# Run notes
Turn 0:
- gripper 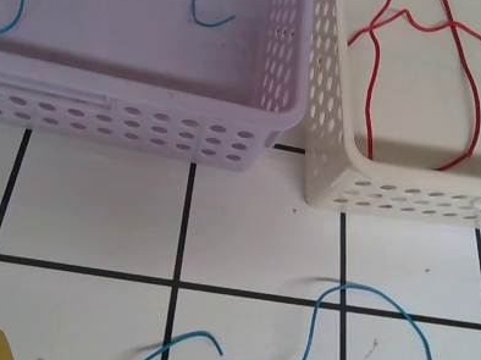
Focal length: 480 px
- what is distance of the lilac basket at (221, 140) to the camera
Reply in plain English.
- Around 26 centimetres.
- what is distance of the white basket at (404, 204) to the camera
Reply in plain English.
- The white basket at (404, 204) sits about 29 centimetres away.
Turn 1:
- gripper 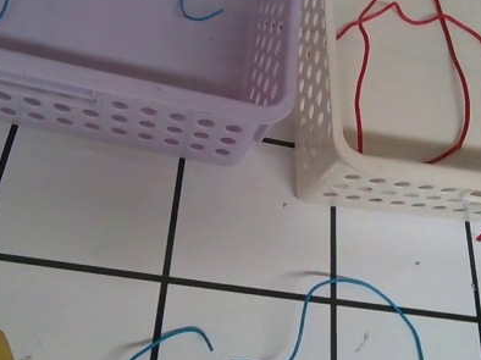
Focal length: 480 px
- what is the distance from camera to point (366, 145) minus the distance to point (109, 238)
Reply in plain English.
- Estimated 6 centimetres.
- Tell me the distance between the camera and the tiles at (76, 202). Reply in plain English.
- 27 centimetres or so.
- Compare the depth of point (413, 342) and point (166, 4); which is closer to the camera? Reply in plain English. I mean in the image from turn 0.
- Going with point (413, 342).
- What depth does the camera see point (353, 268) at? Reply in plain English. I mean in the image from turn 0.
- I'd estimate 30 centimetres.
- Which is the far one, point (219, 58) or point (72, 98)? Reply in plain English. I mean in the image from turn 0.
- I'd go with point (219, 58).
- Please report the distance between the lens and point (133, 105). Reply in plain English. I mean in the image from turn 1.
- 24 centimetres from the camera.
